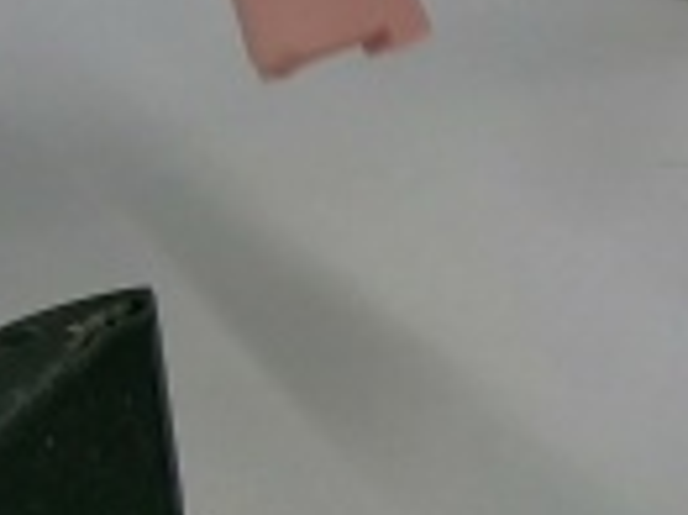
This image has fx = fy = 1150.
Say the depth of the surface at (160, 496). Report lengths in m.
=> About 0.094 metres from the camera.
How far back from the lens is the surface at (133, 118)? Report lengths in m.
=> It's about 0.368 metres away.
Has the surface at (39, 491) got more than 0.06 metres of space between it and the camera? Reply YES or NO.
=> YES.
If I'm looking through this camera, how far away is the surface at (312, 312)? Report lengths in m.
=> 0.273 metres or so.
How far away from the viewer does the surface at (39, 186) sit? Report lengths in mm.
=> Approximately 353 millimetres.
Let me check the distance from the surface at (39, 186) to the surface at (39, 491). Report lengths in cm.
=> My estimate is 28.2 centimetres.
